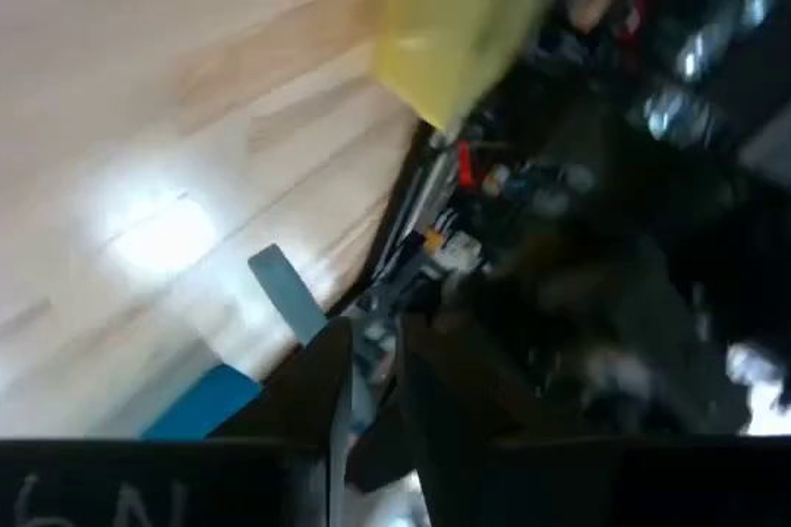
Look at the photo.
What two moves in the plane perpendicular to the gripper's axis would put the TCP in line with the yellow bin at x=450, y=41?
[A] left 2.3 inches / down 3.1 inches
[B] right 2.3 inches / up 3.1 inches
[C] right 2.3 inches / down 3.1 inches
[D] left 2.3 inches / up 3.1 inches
B

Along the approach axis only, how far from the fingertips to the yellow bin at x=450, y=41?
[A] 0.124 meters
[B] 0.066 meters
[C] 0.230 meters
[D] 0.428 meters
C

